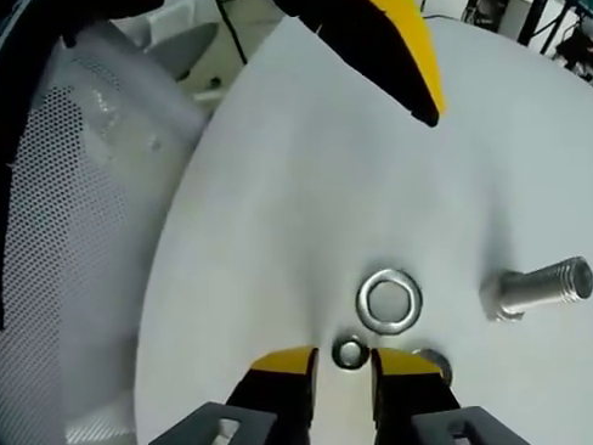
Seen from the camera, the large washer at 391,302 lies at a depth of 123 mm.
Looking through the camera, the small washer at 351,351 is about 118 mm away.
The surface at 348,337 lies at roughly 121 mm from the camera.
The estimated depth of the surface at 227,111 from the camera is 199 mm.
Looking through the camera, the surface at 130,302 is about 154 mm away.
The camera is separated from the surface at 321,243 by 142 mm.
The Euclidean distance from the surface at 227,111 to the surface at 130,302 measures 168 mm.
